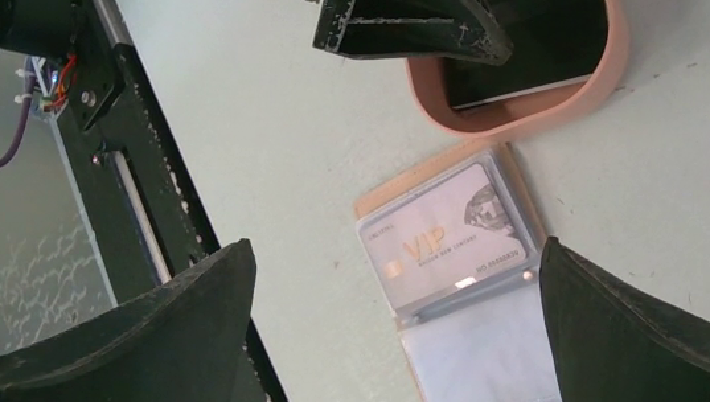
Checking: how far is the spot at column 604, row 234 from my camera right now?
(1) 265 mm (2) 434 mm

(1) 265 mm

Camera-to-spot at column 280, row 136 range?
(1) 398 mm (2) 245 mm (3) 151 mm (4) 93 mm

(1) 398 mm

The spot at column 619, row 97 is how far from the camera?
(1) 554 mm (2) 261 mm

(2) 261 mm

What's the distance to the spot at column 493, row 356 from the camera position?
(1) 42 mm (2) 152 mm (3) 80 mm (4) 289 mm

(4) 289 mm

Tell me the distance from the viewpoint to the spot at column 438, row 52.
(1) 363 mm (2) 245 mm

(2) 245 mm

Taking depth into account, what's the distance between the spot at column 280, row 136 and the spot at column 377, row 132?
(1) 144 mm (2) 82 mm

(2) 82 mm

At what distance from the camera does the spot at column 599, row 212 appear?
(1) 181 mm (2) 266 mm (3) 390 mm

(2) 266 mm

What's the spatial distance between the spot at column 599, row 212 and the spot at column 438, row 52?
(1) 110 mm (2) 654 mm (3) 199 mm (4) 361 mm

(1) 110 mm

